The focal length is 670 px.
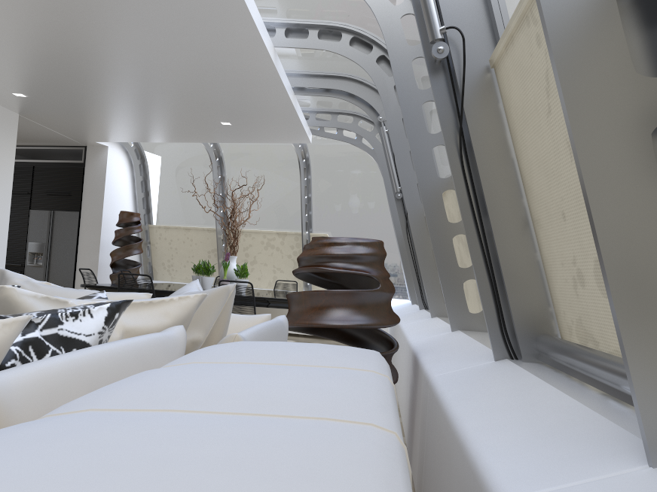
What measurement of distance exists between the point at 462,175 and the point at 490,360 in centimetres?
77

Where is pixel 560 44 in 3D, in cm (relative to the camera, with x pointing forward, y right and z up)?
(121, 42, 37)

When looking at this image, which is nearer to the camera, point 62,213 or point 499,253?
point 499,253

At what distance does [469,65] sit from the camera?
8.80 feet

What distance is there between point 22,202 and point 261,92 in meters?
6.39

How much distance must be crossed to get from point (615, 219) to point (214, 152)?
10.5m

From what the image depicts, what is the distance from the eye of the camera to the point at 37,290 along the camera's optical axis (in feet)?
7.97

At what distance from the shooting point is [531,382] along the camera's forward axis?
6.96ft

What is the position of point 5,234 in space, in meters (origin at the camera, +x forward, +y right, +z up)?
(8.91, -4.26, 0.15)

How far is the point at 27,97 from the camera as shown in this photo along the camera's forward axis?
8.05 meters

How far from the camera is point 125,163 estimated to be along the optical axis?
1150cm

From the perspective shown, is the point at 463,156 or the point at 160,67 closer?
the point at 463,156

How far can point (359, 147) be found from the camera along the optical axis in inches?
396

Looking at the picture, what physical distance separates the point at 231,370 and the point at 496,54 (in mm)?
1864

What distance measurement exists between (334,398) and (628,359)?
1.94ft

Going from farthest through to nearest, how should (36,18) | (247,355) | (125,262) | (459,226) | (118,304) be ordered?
(125,262) → (36,18) → (459,226) → (118,304) → (247,355)

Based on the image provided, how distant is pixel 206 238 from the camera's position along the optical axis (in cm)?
1174

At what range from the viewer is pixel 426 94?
4318mm

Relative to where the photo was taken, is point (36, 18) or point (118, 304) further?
point (36, 18)

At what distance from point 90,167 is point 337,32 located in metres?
6.51

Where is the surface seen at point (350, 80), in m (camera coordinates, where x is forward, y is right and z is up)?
(7.39, 0.25, 1.84)

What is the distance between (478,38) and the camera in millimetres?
2683

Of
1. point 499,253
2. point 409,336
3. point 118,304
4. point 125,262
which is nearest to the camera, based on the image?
point 118,304
